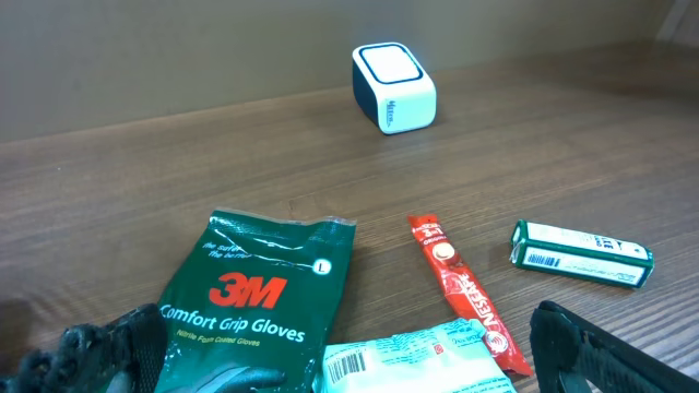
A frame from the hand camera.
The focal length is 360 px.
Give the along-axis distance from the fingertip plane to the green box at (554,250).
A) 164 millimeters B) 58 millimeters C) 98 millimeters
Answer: A) 164 millimeters
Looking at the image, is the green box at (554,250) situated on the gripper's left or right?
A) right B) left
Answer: A) right
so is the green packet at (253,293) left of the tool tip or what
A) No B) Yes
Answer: B) Yes
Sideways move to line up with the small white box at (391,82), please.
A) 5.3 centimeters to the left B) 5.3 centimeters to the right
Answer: B) 5.3 centimeters to the right
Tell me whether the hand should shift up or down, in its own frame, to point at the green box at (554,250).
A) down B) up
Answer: A) down
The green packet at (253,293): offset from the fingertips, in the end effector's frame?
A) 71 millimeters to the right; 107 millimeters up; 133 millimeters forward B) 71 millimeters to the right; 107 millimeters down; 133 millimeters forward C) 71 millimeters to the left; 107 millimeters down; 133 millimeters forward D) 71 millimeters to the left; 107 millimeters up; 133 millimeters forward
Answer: C) 71 millimeters to the left; 107 millimeters down; 133 millimeters forward
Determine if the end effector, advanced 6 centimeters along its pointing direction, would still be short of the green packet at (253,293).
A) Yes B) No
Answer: A) Yes
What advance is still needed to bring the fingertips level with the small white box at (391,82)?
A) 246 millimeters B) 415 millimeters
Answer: B) 415 millimeters
